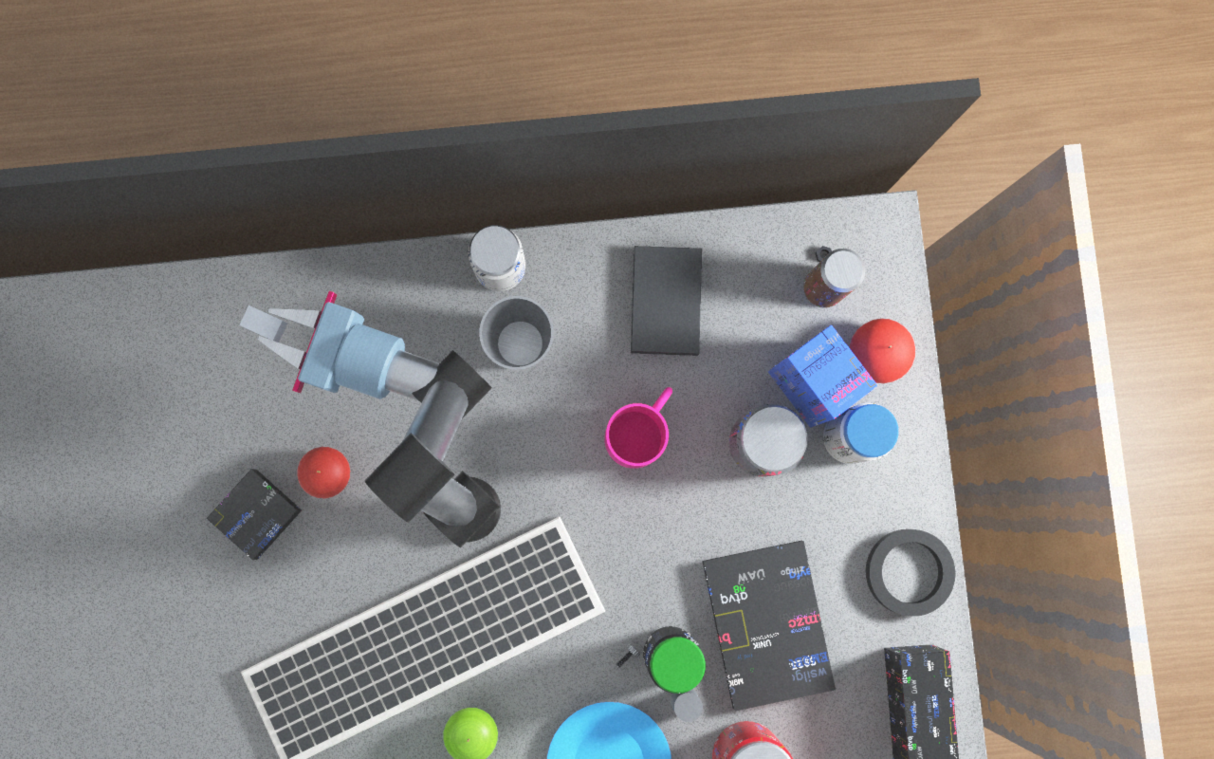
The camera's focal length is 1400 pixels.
What's the camera's distance to the jar at x=768, y=440?
(A) 242 cm
(B) 355 cm
(C) 166 cm
(D) 113 cm
Answer: C
Along the viewing direction, how far away is the block at x=263, y=323?
(A) 382 cm
(B) 599 cm
(C) 156 cm
(D) 244 cm
Answer: C
Determine whether the book at x=768, y=625 is positioned at a distance of less than 350 cm from the camera.
(A) No
(B) Yes
Answer: B
I want the one farther from the camera, pixel x=1061, y=75 or the can at x=834, y=278.
(A) pixel x=1061, y=75
(B) the can at x=834, y=278
Answer: A
